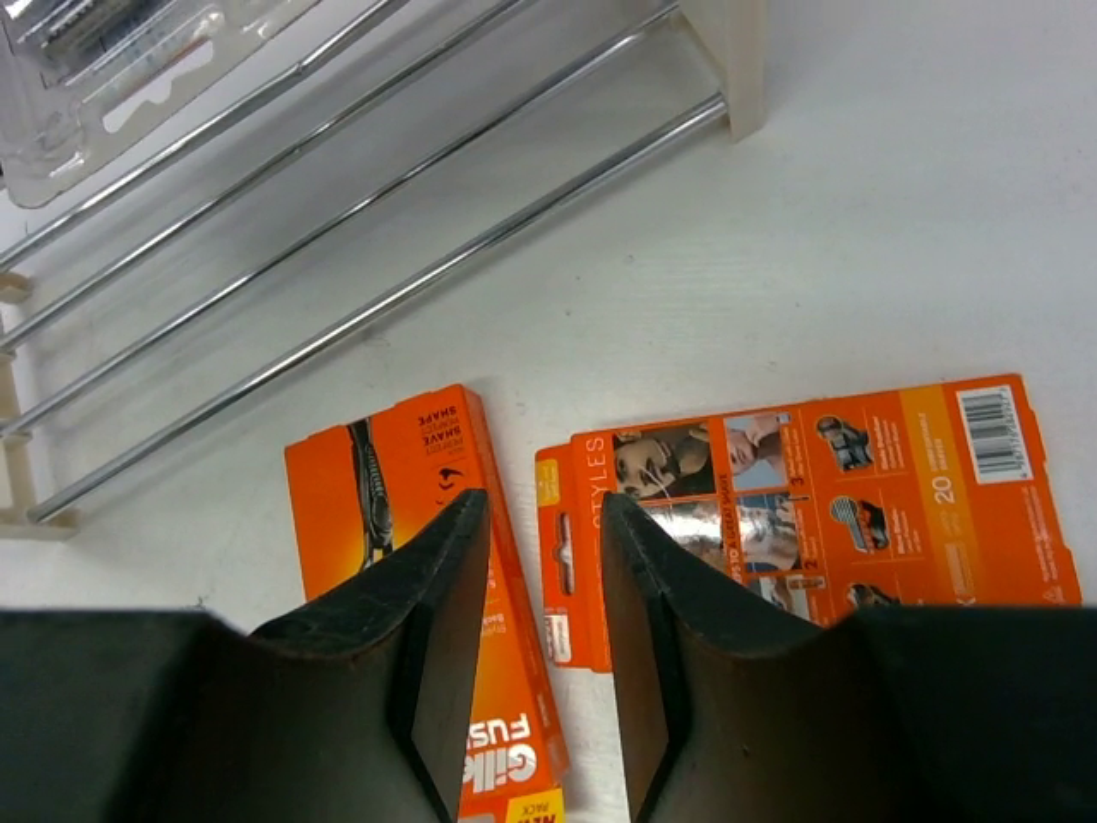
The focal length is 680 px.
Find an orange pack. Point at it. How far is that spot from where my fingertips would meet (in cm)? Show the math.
Where the fingertips would meet: pixel (531, 494), depth ~ 14.9 cm
Orange pack: pixel (844, 504), depth ~ 25.5 cm
Ahead = object depth - fingertip depth = 25.5 - 14.9 = 10.6 cm
Right of the fingertips ~ 11.6 cm
Down from the fingertips ~ 1.8 cm
Total distance = sqrt(ahead**2 + right**2 + down**2) = sqrt(10.6**2 + 11.6**2 + 1.8**2) = 15.8 cm
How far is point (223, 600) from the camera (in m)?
0.35
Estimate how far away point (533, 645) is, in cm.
29.4
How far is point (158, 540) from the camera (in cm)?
37.6
